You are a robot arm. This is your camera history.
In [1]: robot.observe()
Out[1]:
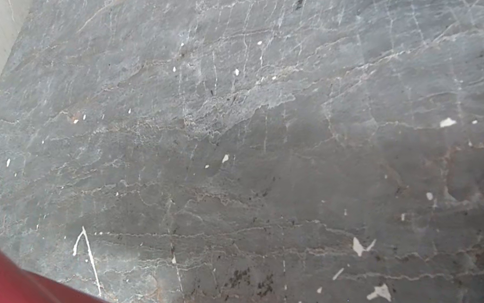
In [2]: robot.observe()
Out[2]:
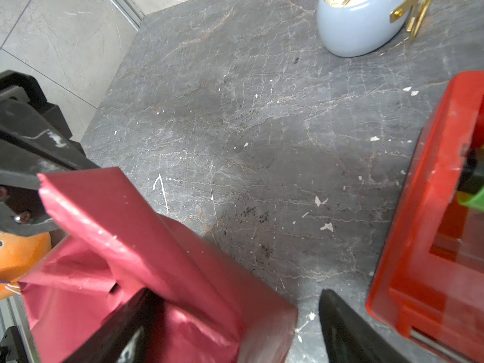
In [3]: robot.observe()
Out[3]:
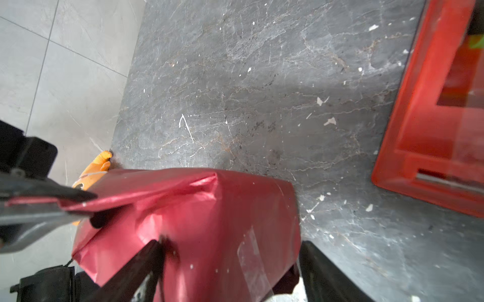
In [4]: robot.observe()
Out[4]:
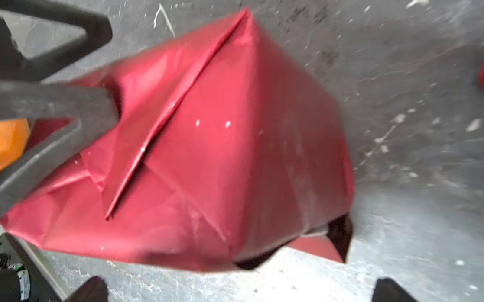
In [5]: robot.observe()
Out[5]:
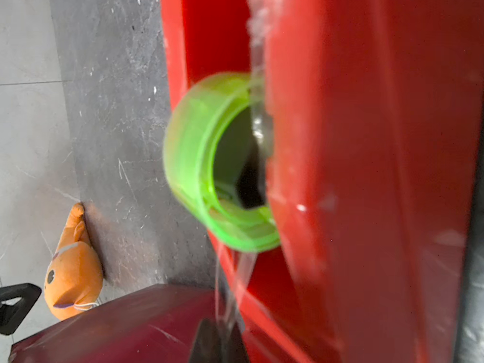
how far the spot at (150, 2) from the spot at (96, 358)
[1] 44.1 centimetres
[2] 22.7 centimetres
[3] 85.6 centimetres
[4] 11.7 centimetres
2

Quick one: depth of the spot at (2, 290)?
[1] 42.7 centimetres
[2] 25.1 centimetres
2

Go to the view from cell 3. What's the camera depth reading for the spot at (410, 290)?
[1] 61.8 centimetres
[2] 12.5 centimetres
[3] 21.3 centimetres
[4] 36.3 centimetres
2

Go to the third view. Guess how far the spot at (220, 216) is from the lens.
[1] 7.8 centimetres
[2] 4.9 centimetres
1

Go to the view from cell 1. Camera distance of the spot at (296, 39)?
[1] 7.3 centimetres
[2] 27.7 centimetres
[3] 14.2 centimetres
2

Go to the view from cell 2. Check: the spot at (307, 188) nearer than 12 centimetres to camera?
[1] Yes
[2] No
2

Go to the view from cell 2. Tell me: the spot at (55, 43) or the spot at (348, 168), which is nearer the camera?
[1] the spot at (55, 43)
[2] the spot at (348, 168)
2

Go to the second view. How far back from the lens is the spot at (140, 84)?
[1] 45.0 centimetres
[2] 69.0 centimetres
1

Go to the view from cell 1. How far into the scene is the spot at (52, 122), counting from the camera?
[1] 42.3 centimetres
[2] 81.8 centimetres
1

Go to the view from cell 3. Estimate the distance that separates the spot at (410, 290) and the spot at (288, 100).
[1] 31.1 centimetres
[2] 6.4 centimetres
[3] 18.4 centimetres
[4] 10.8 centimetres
3

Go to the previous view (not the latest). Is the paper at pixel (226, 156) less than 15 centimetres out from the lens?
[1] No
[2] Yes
2

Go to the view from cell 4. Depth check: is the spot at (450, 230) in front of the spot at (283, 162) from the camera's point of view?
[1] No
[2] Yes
1

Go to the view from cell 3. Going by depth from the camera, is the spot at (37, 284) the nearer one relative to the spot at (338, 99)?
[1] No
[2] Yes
1

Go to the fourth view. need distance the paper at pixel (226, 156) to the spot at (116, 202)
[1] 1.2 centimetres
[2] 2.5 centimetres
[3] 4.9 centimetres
3

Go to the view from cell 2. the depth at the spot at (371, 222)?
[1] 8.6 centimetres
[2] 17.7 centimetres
2

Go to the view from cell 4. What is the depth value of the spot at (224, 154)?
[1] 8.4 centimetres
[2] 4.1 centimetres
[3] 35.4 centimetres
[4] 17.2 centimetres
1

